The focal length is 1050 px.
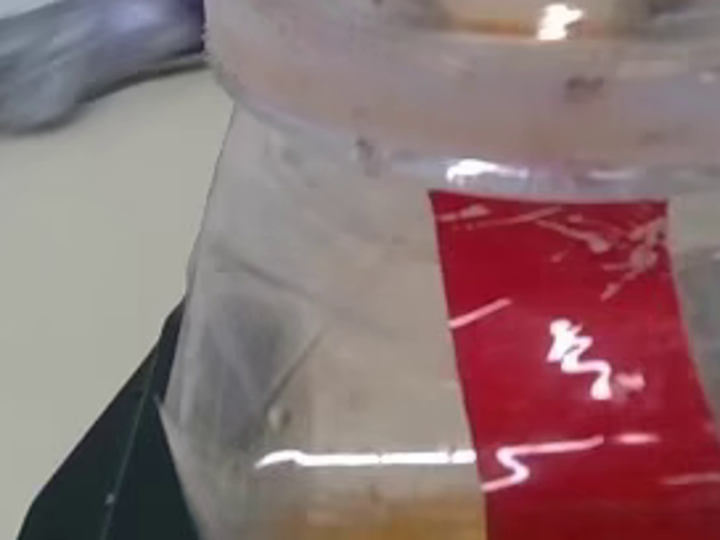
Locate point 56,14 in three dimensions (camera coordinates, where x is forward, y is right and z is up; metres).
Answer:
(0.439, -0.128, 0.109)

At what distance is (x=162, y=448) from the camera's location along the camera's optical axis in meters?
0.071

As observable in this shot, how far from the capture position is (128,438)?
7.2cm

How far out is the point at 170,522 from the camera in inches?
2.59

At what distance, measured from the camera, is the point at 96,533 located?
6.6 centimetres

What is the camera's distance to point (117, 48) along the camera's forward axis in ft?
1.458

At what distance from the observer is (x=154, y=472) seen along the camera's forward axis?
0.226 feet

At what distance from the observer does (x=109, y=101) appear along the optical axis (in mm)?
452

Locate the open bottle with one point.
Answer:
(565, 324)

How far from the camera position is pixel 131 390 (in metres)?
0.075
